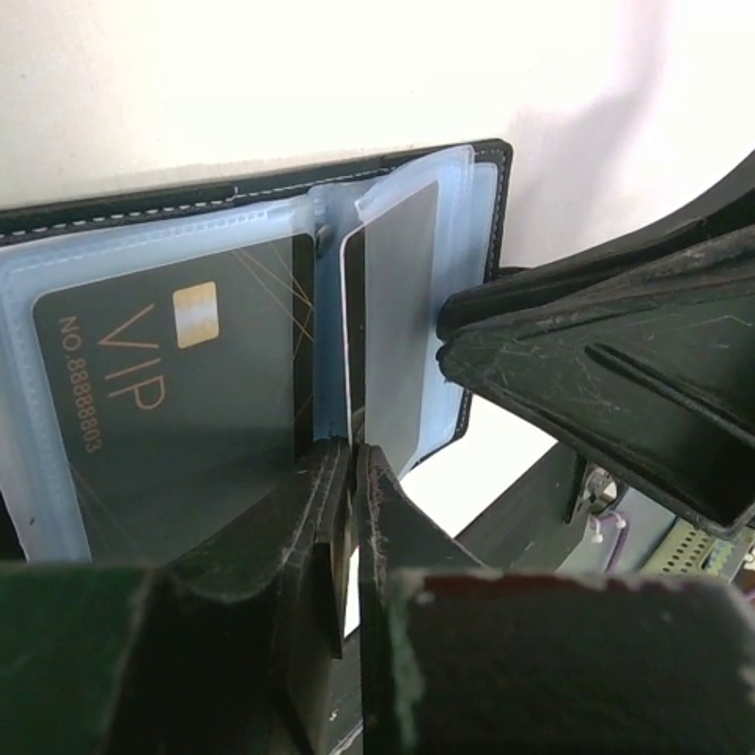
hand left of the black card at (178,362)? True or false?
false
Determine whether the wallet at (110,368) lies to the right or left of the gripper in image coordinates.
left
